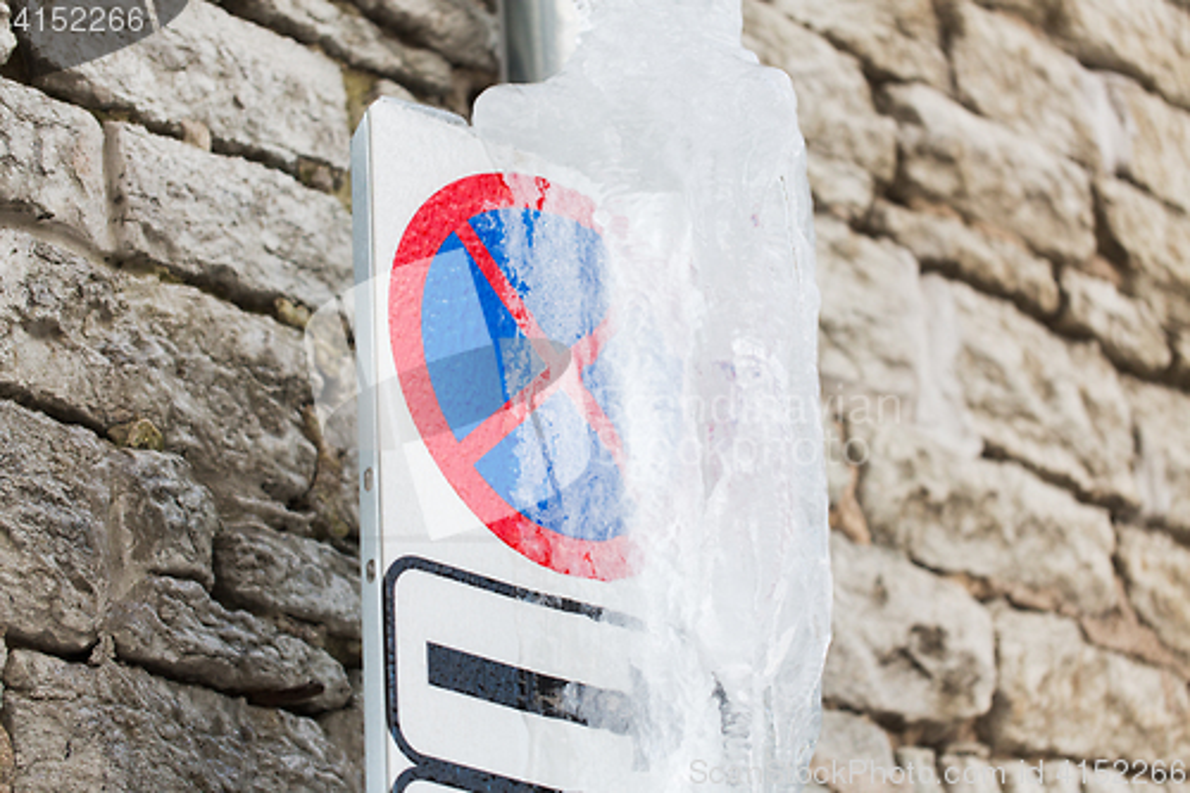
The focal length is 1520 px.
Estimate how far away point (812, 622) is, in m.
1.849
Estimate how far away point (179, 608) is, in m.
1.782
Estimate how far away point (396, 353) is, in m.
1.712
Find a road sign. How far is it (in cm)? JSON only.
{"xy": [486, 472], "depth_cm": 177.2}
